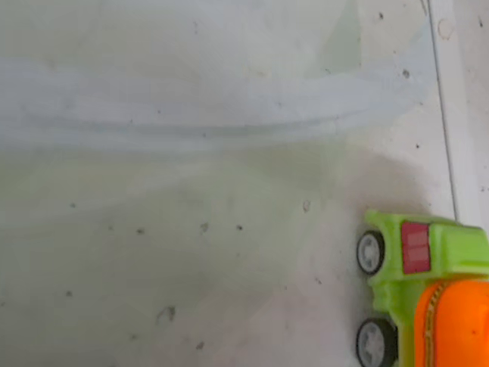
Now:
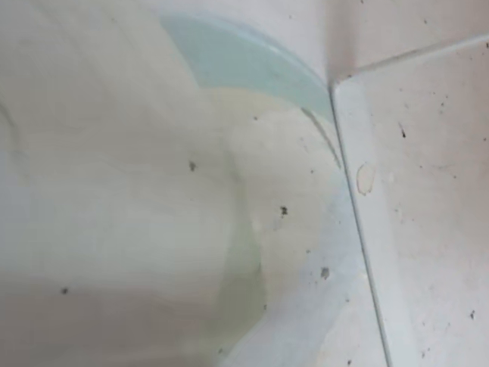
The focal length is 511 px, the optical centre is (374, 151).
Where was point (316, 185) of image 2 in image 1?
[406, 14]
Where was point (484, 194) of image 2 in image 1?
out of view
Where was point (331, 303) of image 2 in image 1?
[408, 96]
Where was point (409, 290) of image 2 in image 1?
[475, 135]
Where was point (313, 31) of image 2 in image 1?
out of view
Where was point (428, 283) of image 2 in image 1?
out of view
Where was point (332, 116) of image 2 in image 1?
out of view
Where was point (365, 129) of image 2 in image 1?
out of view
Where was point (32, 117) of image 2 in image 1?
out of view
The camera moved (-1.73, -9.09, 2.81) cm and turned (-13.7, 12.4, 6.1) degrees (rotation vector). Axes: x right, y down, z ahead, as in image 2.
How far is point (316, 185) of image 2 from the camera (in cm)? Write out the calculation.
Same point in image 1: (406, 14)
Lens distortion: small, but non-square pixels can throw off triangulation
Depth by eye ≈ 12.9 cm
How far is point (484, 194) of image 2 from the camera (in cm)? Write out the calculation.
Same point in image 1: out of view, so can't triangulate
Depth by eye ≈ 19.4 cm
